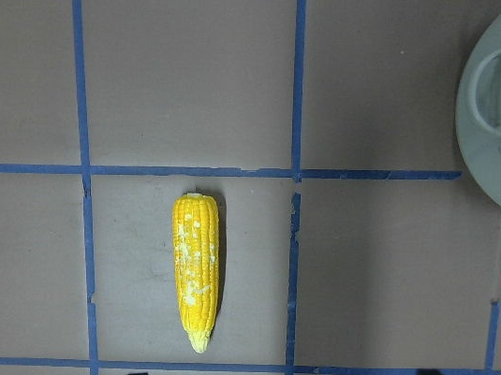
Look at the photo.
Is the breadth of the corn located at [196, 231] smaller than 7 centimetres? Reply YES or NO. YES
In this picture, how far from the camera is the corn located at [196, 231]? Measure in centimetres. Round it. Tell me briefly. In this image, the depth of the corn located at [196, 231] is roughly 47 centimetres.
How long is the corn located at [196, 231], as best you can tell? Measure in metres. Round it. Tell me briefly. Measured along its longest side, the corn located at [196, 231] is about 0.18 metres.
